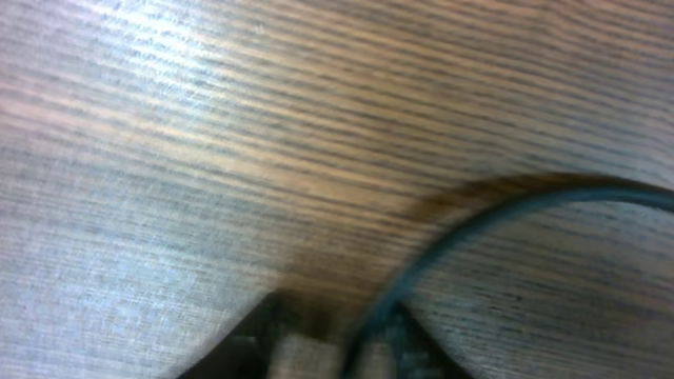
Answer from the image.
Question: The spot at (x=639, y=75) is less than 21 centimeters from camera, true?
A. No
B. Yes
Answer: B.

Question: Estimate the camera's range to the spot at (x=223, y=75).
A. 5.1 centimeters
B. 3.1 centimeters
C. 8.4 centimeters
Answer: C.

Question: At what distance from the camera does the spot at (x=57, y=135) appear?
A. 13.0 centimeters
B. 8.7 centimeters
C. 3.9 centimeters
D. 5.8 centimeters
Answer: B.

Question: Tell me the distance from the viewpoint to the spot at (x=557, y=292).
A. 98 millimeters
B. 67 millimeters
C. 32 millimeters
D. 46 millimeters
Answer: A.

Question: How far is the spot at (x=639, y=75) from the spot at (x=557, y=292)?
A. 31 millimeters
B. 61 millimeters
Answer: B.

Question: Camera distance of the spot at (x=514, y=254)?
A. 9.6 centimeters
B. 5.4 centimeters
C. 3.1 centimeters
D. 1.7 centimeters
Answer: A.

